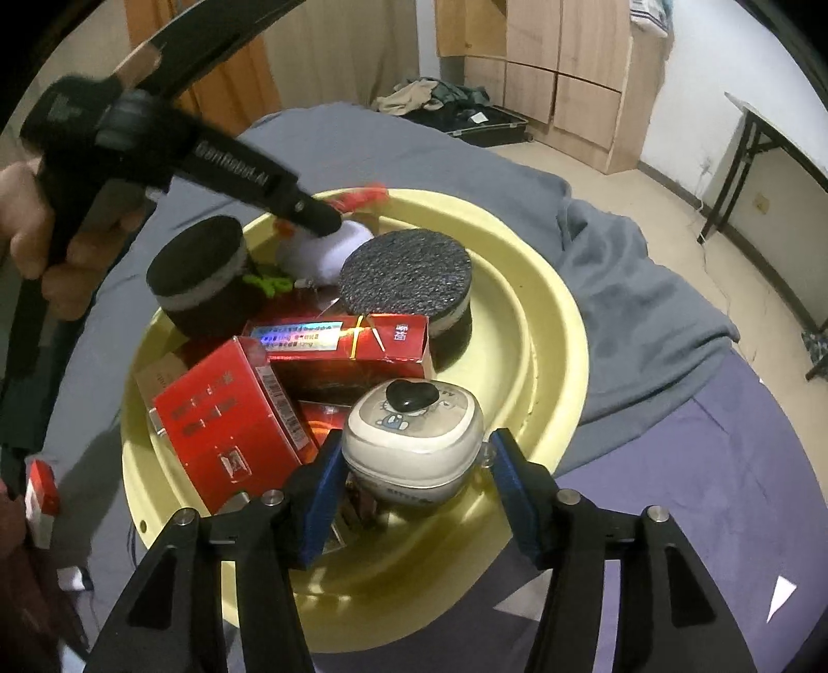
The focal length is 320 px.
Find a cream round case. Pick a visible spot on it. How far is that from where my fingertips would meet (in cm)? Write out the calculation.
Where the fingertips would meet: pixel (414, 444), depth ~ 12.9 cm
Cream round case: pixel (414, 440), depth ~ 9.7 cm
Forward = object depth - fingertip depth = 9.7 - 12.9 = -3.2 cm
Right of the fingertips ~ 0.0 cm
Down from the fingertips ~ -1.0 cm
Total distance = sqrt(forward**2 + right**2 + down**2) = sqrt((-3.2)**2 + 0.0**2 + (-1.0)**2) = 3.4 cm
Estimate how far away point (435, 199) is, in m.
0.240
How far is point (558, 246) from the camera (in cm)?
24.3
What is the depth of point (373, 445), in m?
0.099
